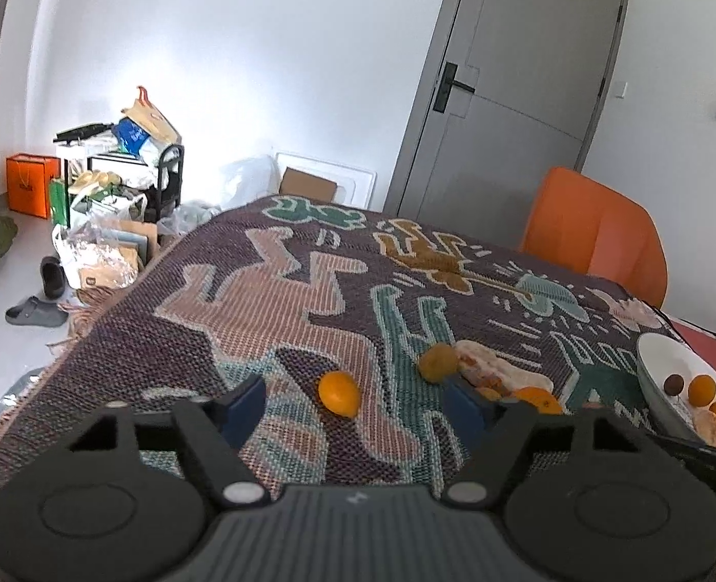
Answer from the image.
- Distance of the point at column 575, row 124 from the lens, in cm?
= 149.8
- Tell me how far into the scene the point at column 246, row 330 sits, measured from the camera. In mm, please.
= 251
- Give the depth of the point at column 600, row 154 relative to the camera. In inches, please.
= 57.0
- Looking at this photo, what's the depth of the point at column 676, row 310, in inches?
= 36.2
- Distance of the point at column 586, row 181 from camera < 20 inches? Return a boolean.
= False
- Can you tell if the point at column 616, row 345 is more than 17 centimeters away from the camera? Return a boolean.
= True
